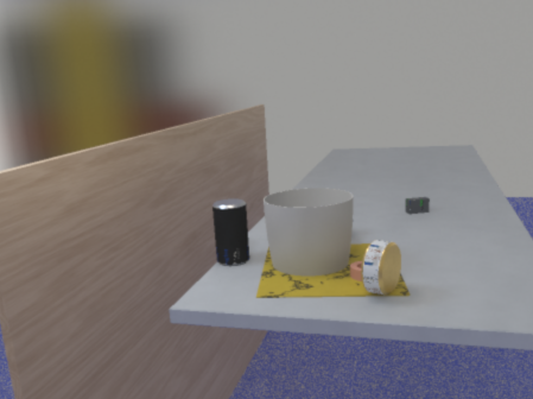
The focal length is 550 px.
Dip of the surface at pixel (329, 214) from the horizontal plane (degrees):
89
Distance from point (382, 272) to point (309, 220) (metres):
0.167
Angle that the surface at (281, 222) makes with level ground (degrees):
88
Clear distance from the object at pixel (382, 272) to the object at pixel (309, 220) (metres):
0.084
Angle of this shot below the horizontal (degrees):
12
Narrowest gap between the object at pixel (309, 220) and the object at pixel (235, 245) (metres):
0.040
